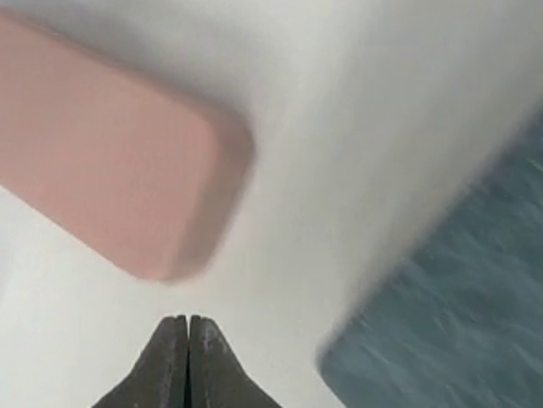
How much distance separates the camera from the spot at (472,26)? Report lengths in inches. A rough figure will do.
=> Somewhere near 10 in.
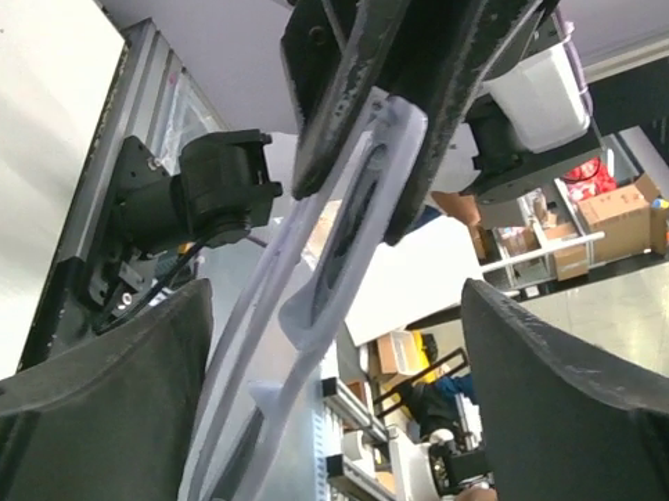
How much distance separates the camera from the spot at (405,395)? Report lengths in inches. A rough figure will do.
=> Somewhere near 123 in.
